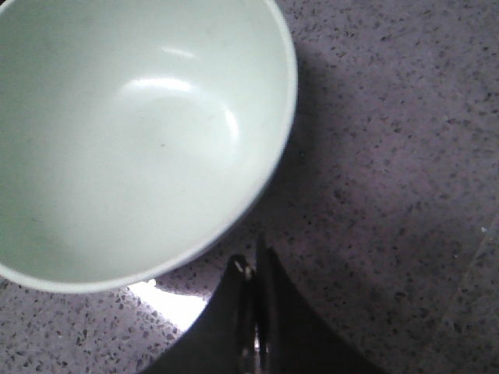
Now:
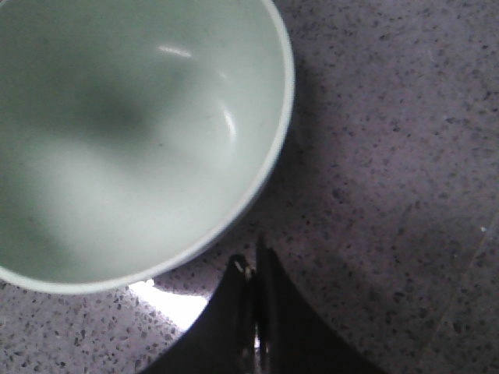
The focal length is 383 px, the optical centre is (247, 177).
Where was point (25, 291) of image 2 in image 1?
[27, 291]
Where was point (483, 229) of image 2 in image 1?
[483, 229]
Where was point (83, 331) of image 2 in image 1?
[85, 331]
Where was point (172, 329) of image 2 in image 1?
[174, 329]
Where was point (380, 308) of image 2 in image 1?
[381, 308]
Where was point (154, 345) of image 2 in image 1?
[156, 345]
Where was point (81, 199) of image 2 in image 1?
[83, 199]
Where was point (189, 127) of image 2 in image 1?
[191, 127]
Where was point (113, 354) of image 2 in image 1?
[115, 353]
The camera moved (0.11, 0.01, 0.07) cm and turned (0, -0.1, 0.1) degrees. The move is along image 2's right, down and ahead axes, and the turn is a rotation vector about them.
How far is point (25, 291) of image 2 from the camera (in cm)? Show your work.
In image 1: (27, 291)
Lens distortion: small
With the camera's turn undone = (27, 291) rotated by (0, 0.1, -0.1) degrees = (28, 291)
Parallax in x = 28 − 25 = 3 px, too small to triangulate
Estimated depth ≈ 17.6 cm
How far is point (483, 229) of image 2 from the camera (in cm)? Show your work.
In image 1: (483, 229)
Lens distortion: small
With the camera's turn undone = (483, 229) rotated by (0, 0.1, -0.1) degrees = (484, 229)
Parallax in x = 484 − 483 = 1 px, too small to triangulate
Estimated depth ≈ 15.2 cm
